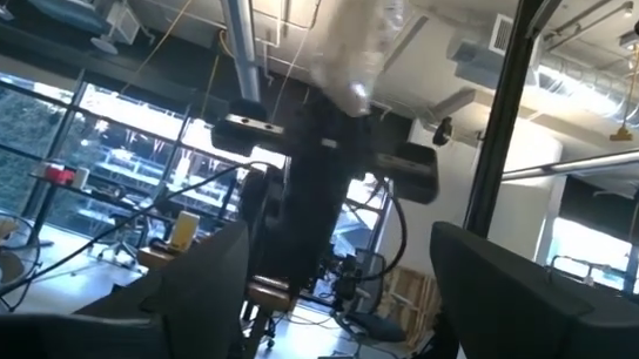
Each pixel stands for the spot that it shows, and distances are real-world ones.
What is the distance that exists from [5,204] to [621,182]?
7172 millimetres

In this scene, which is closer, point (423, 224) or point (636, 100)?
point (636, 100)

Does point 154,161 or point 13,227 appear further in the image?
point 154,161

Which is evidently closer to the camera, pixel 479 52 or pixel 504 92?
pixel 504 92

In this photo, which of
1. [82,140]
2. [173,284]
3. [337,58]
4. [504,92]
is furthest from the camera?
[82,140]

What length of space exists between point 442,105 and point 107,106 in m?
4.023

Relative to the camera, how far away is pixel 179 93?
4.642 metres

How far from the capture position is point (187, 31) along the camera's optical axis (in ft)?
15.384

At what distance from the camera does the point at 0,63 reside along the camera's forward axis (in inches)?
175.29

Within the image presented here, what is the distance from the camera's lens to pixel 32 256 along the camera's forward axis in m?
2.806

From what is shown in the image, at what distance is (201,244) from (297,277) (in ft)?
0.913

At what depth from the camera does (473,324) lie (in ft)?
0.280

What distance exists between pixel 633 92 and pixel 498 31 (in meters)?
1.142

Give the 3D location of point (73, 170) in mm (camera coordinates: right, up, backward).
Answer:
(-2696, 96, -4078)

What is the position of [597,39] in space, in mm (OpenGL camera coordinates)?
(2036, 1029, -2785)

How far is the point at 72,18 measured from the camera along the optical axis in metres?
4.485

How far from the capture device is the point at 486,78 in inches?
119.01

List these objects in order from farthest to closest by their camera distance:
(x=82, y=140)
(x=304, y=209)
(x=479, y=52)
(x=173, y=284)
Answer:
(x=82, y=140) > (x=479, y=52) > (x=304, y=209) > (x=173, y=284)

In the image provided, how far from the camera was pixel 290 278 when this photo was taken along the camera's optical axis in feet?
1.169

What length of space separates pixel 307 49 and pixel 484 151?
3.824 metres

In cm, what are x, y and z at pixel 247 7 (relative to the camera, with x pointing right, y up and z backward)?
(-49.2, 117.1, -254.8)

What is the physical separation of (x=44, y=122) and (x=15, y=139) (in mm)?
353

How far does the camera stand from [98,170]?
4.383m
